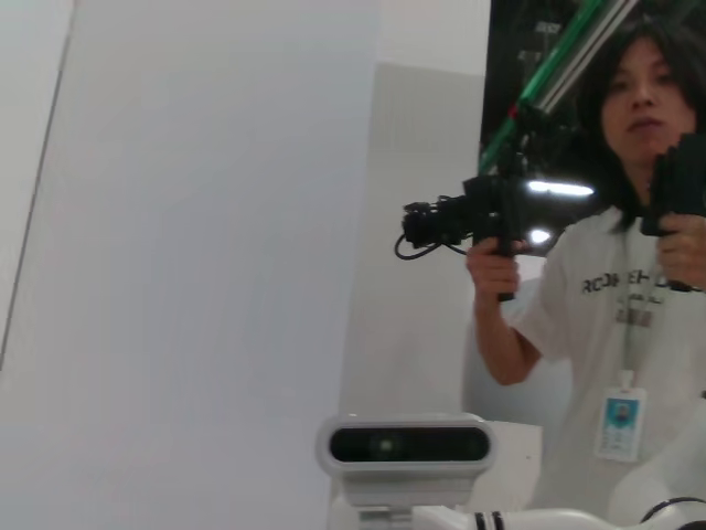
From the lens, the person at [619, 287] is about 1084 mm away.
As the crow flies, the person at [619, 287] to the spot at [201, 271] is 676 mm.
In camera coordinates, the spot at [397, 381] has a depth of 1621 mm.
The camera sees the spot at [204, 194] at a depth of 804 mm.
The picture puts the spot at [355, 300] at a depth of 1631 mm.
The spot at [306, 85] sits 849 mm from the camera.
